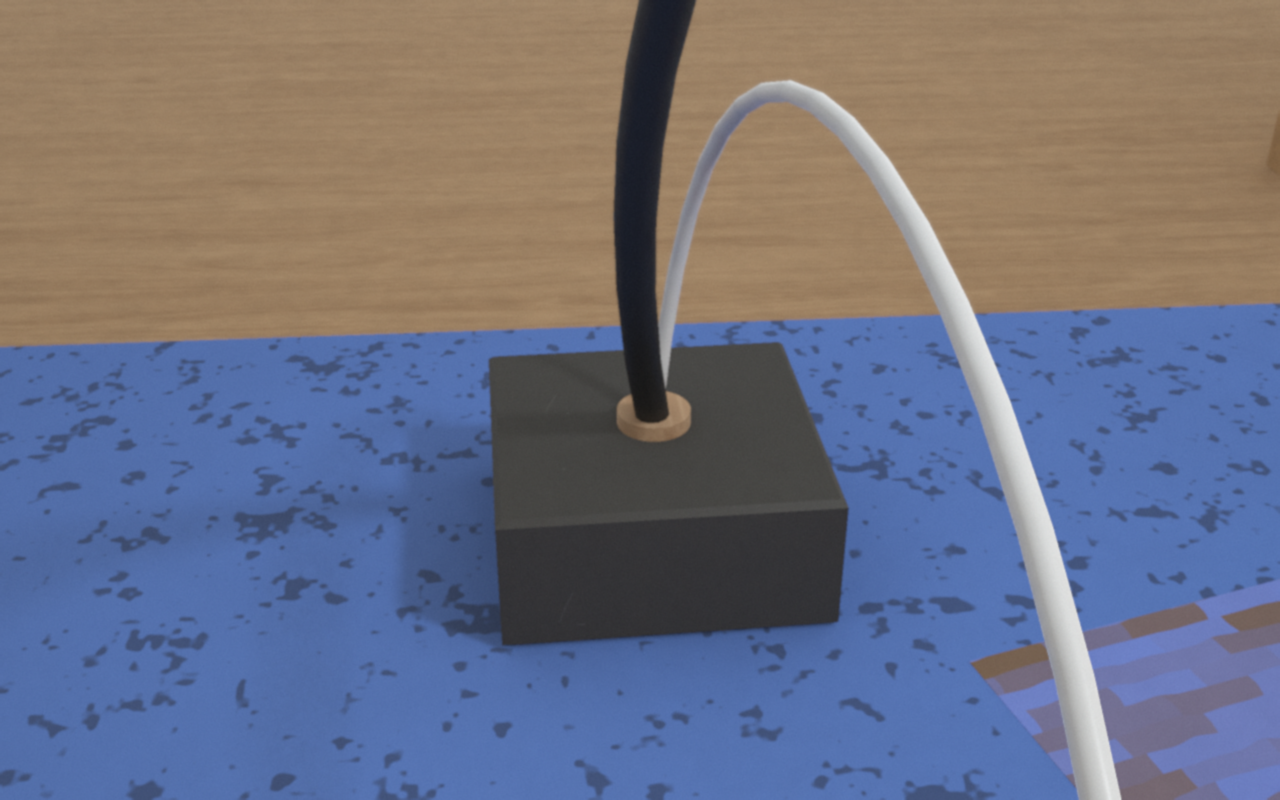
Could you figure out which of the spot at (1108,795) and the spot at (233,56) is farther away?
the spot at (233,56)
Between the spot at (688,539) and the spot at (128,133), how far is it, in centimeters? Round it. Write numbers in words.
three hundred twenty-six centimetres
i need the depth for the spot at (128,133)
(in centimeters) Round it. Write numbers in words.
three hundred thirty-eight centimetres
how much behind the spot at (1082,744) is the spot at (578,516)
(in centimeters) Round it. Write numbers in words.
twenty-four centimetres
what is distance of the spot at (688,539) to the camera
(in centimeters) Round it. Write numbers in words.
forty-three centimetres
